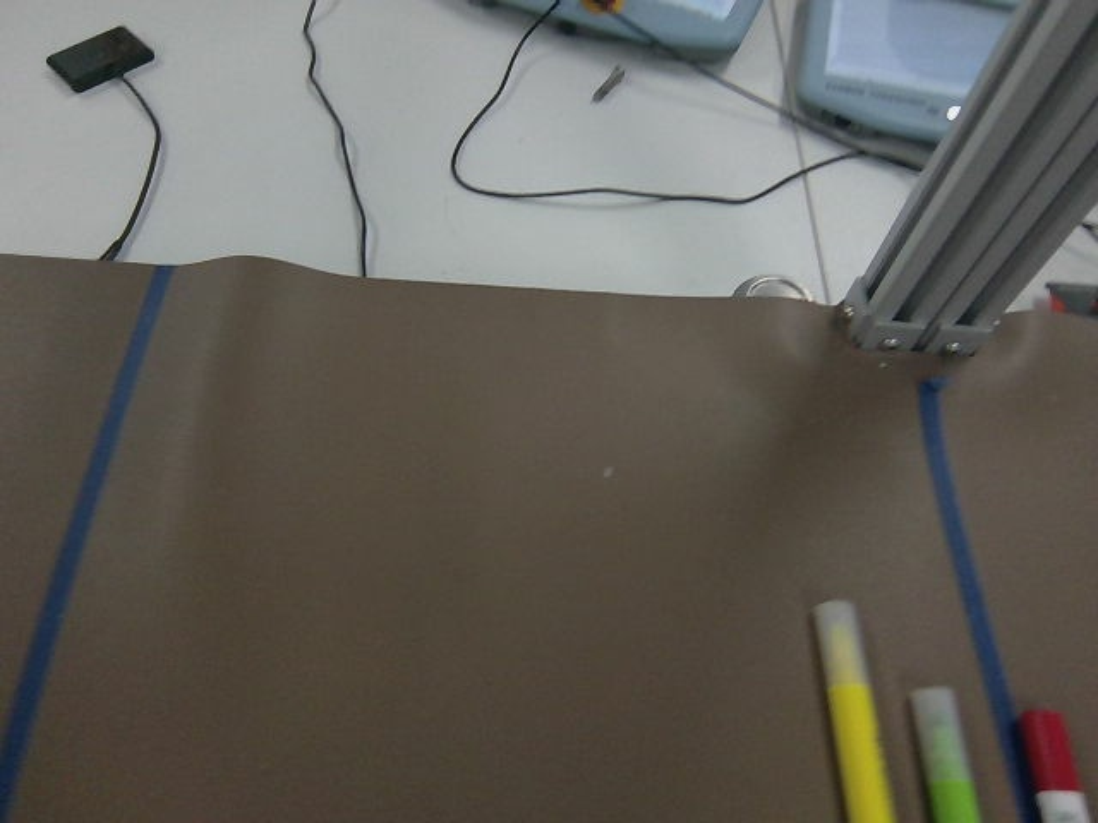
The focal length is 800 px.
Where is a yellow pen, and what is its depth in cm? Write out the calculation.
Pixel: (867, 792)
Edge pixels: (831, 717), (873, 709)
Size in the image = sqrt((873 - 831)^2 + (717 - 709)^2) = 43 px
Physical size: about 1.8 cm
Distance from the camera = focal length * physical size / size in the image = 800 * 1.8 / 43 = 33.5 cm
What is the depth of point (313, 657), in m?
0.33
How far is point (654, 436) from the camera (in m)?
0.40
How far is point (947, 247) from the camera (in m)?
0.35
